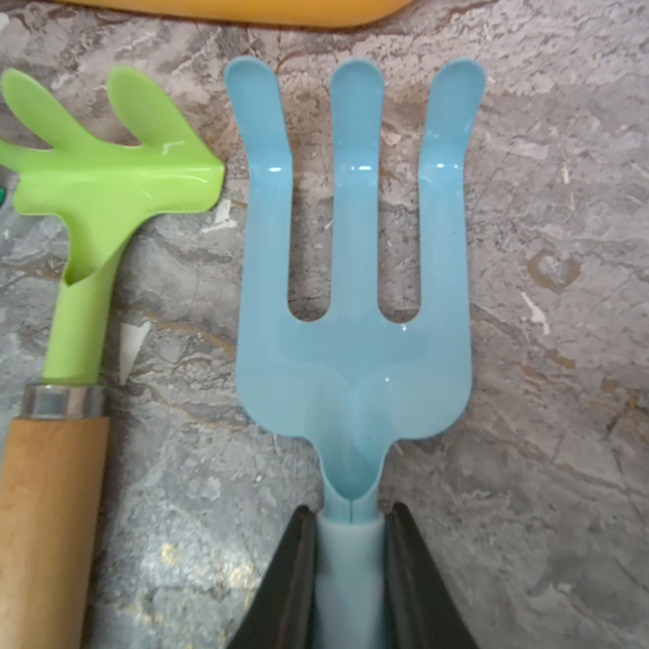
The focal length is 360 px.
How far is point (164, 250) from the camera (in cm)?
12.2
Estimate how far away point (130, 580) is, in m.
0.108
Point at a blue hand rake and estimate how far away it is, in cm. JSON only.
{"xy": [354, 382], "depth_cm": 10.2}
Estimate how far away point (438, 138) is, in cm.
11.0
